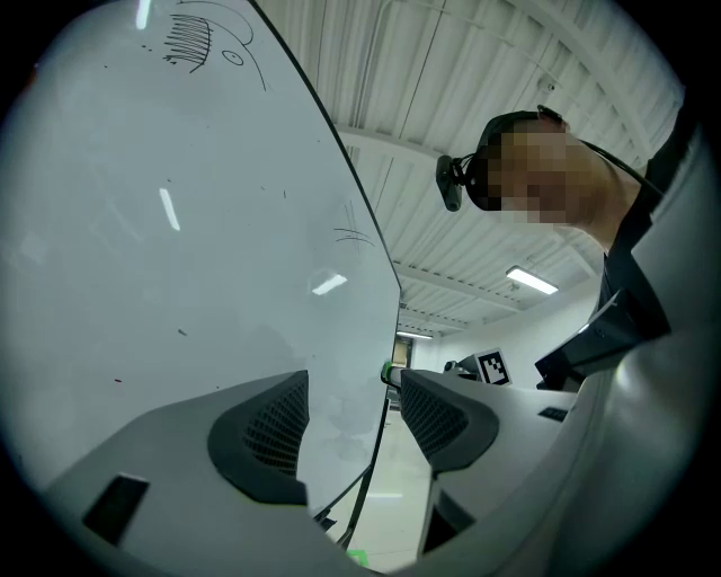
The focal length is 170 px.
Operator: How far is the surface at 354,339 from me, looking through this camera? I need it in centimetres. Return JSON.
Robot: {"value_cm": 41.1}
Operator: What's the camera's distance to the surface at 420,381? I need it in centimetres. Return JSON.
Robot: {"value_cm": 7.8}
Operator: From the camera, how far is the surface at 248,310? I need it in centimetres. Return JSON.
Robot: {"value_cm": 16.8}
Operator: Which of the surface at 283,222 and the surface at 223,329 is at the greater distance from the camera? Return JSON.
Robot: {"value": "surface at 283,222"}
Operator: distance from camera to the surface at 225,264? I need it in centimetres. Return JSON.
Robot: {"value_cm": 14.5}
Operator: What's the distance to the surface at 408,356 from the camera position? I need it in centimetres. Return JSON.
Robot: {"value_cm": 453.9}
